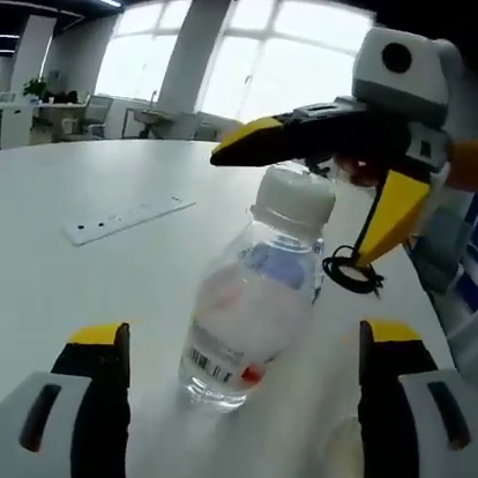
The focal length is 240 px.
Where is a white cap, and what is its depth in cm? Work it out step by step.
Position in the image: (296, 202)
Edges: (260, 187), (329, 214)
Size in the image = sqrt((329 - 260)**2 + (214 - 187)**2) = 74 px
True size ~ 2.9 cm
Depth = focal length * true size / size in the image = 240 * 2.9 / 74 = 9.4 cm
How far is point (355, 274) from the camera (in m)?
0.43
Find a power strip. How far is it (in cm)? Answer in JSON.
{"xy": [82, 232], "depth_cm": 29.2}
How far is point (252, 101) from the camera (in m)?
2.53
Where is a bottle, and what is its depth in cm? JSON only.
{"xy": [256, 290], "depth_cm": 9.7}
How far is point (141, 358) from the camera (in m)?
0.17
